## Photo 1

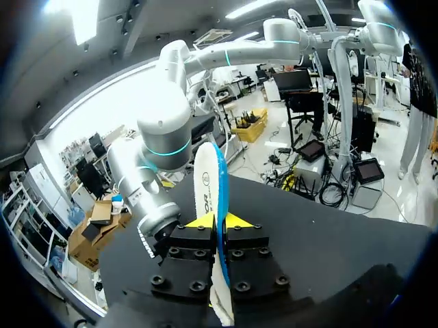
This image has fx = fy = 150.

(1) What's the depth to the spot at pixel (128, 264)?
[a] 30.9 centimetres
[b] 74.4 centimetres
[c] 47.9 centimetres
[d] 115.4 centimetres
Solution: a
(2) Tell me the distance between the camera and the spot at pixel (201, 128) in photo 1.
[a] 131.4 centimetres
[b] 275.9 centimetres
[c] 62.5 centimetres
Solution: a
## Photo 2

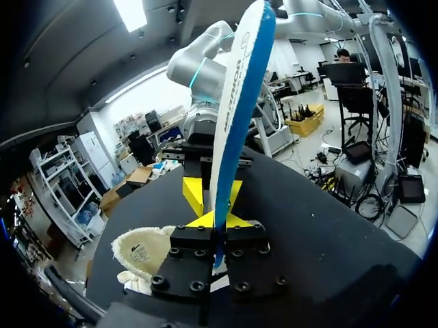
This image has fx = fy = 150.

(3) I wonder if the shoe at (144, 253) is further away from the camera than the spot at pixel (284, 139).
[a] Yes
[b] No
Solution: b
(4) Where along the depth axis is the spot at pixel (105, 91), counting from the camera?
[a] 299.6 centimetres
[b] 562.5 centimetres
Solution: a
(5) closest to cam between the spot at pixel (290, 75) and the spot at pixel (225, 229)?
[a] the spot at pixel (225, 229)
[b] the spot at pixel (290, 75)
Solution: a
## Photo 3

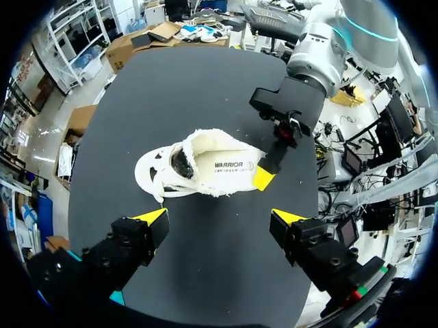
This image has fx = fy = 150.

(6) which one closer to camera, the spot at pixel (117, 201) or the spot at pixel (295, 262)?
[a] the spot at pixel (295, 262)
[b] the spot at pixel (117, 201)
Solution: a
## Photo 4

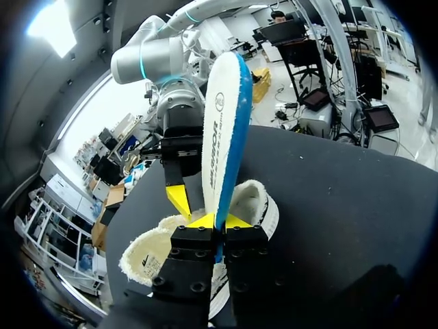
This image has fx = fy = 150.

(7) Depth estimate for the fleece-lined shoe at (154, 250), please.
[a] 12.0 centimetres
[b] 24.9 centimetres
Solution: a
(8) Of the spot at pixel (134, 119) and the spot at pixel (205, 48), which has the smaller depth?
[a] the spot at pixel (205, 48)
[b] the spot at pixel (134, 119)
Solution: a
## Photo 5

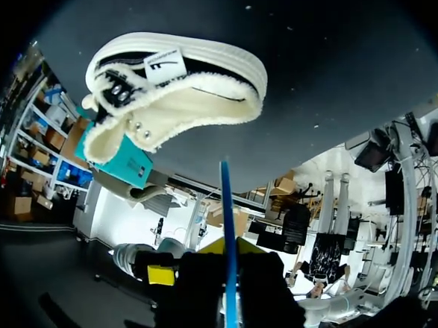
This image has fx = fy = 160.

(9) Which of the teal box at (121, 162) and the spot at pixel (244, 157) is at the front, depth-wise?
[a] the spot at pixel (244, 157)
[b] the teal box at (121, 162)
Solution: a
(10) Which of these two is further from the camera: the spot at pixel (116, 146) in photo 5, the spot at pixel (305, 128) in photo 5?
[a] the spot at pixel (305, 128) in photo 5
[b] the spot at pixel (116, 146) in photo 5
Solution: a
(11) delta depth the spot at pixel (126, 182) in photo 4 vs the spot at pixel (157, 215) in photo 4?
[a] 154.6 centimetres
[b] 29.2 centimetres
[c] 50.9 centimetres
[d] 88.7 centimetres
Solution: d
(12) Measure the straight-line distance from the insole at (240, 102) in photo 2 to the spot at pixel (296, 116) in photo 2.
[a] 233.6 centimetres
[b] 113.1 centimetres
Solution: a
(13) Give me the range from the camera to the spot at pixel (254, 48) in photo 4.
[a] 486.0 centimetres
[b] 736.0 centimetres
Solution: a
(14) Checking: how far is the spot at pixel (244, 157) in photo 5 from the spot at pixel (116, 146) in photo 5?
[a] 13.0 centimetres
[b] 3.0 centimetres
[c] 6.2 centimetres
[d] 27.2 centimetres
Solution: d
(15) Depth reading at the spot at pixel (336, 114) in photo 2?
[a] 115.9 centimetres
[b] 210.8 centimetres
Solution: b
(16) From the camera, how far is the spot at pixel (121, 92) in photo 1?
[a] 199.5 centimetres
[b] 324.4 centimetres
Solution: b
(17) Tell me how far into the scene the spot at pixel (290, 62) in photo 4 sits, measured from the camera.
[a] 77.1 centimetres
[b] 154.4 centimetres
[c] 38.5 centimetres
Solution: b
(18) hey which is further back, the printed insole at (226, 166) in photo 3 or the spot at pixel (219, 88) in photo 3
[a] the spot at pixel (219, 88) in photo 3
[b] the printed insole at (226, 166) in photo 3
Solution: a
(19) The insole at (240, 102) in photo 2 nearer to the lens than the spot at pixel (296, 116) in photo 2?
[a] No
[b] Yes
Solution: b
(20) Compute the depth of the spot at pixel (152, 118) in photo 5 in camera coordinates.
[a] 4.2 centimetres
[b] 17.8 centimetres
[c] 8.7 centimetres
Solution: b
